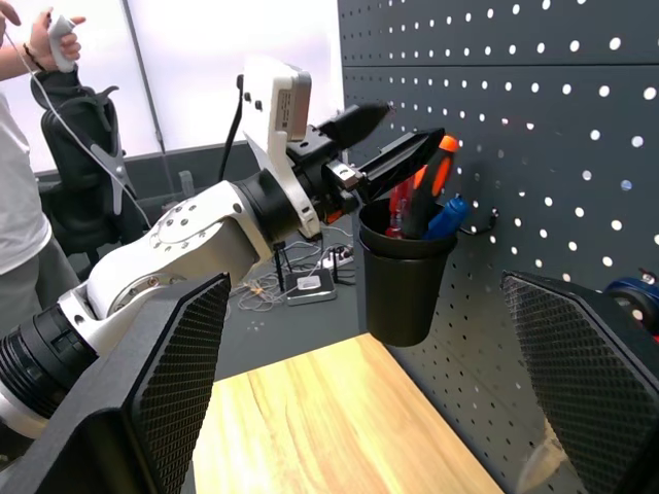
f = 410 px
The surface at (518, 280) or the surface at (77, 356), which one's closer?
Answer: The surface at (518, 280)
How far away from the viewer does the surface at (473, 358) sit? No need to be exact.
Answer: 45 cm
how far away is the surface at (485, 51) from the camera in this shot
No need to be exact.
Answer: 29 cm
